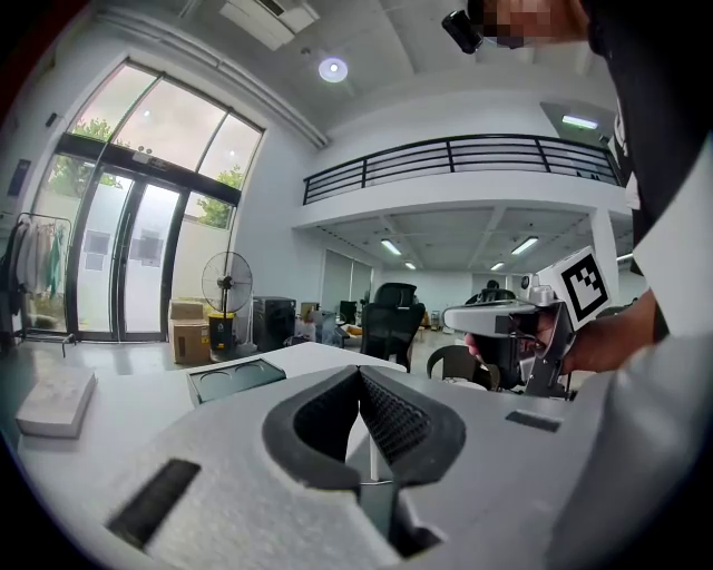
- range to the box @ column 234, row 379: 0.36 metres
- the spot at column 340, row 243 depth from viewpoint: 5.26 metres
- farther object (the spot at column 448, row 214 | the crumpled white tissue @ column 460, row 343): not in this picture
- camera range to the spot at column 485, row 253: 4.30 metres
